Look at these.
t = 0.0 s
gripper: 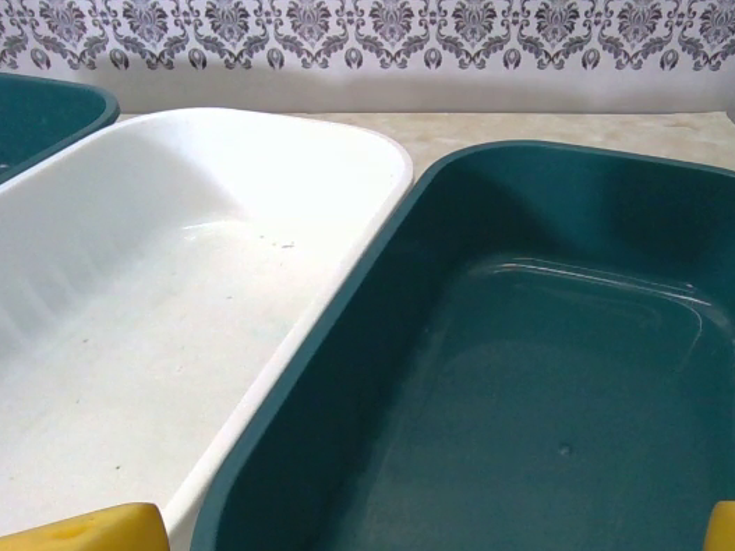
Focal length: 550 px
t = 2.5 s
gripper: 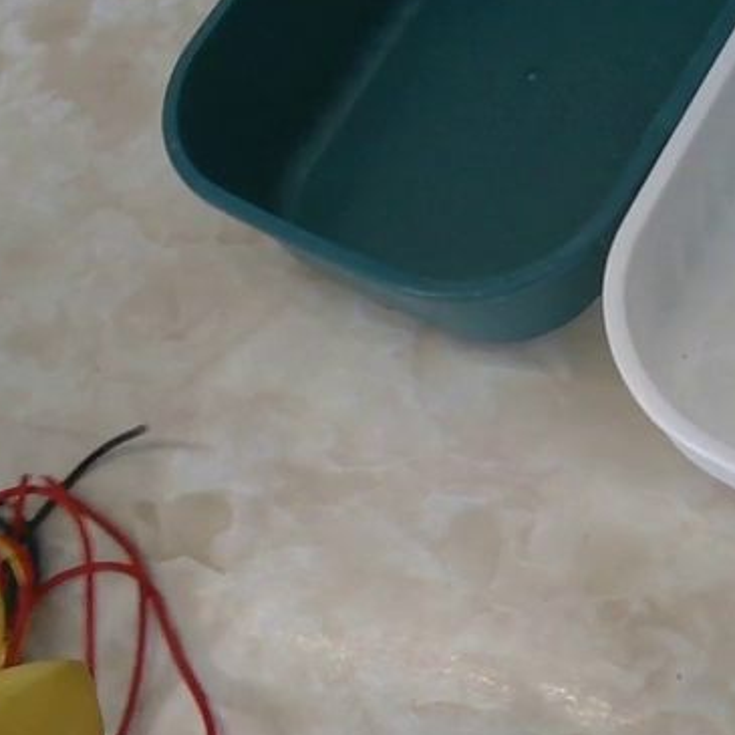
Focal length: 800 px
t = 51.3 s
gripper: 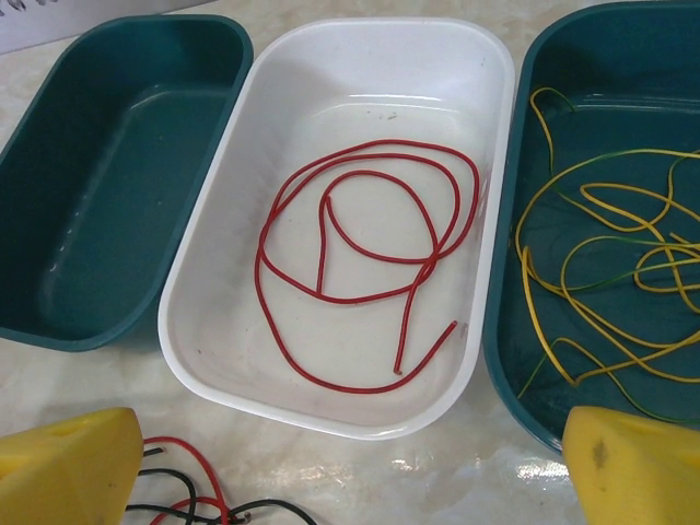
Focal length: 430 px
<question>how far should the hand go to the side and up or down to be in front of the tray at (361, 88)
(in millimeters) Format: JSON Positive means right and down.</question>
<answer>{"right_mm": 9, "down_mm": -54}</answer>
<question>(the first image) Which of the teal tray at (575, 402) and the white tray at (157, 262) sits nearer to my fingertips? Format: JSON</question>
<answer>{"answer": "teal tray"}</answer>
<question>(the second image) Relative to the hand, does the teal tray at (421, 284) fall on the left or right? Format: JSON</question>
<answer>{"answer": "left"}</answer>
